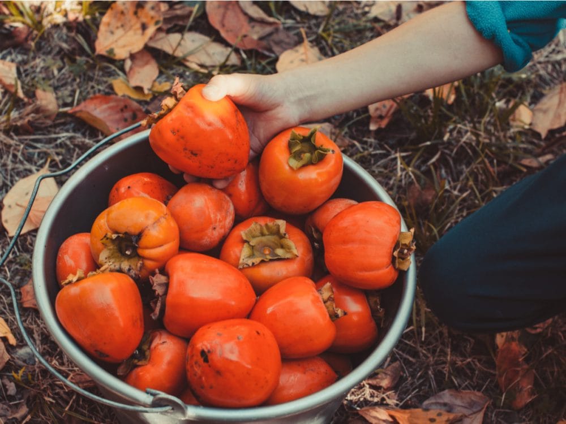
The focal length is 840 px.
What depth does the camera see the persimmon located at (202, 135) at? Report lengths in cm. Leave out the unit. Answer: 60.2
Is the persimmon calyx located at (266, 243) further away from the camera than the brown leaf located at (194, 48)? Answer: Nope
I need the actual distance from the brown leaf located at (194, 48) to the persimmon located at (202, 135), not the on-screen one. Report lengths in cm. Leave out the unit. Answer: 32.0
